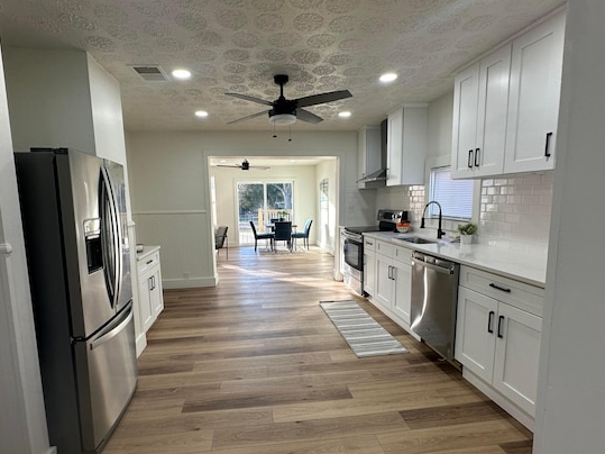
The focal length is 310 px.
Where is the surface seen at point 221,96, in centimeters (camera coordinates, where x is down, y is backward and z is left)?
(-138, -335, 87)

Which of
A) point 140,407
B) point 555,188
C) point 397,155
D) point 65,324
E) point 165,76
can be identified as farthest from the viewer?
point 397,155

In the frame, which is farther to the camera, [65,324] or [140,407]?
[140,407]

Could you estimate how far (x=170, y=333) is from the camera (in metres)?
3.20

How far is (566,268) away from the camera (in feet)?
2.07

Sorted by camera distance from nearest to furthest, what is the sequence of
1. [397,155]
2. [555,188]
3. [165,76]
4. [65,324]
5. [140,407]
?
[555,188]
[65,324]
[140,407]
[165,76]
[397,155]

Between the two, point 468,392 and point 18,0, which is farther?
point 468,392

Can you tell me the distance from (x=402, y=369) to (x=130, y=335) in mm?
2110

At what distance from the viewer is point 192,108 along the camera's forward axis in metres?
3.72

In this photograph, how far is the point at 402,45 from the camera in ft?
7.96

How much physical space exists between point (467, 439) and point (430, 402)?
0.34 meters

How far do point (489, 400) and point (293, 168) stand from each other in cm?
794

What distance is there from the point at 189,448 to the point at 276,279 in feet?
12.3

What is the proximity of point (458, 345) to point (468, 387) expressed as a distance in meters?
0.29

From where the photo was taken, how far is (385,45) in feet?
7.91

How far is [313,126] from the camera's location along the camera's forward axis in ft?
15.8

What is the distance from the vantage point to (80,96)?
2.26 m

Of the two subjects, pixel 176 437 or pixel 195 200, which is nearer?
pixel 176 437

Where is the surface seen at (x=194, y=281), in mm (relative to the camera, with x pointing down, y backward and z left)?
(878, -4901, 1738)

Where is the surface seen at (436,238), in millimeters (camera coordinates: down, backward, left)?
(144, -3708, -1521)

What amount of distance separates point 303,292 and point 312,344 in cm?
166

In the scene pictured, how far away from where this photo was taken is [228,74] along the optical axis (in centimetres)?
282

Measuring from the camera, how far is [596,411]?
22.6 inches
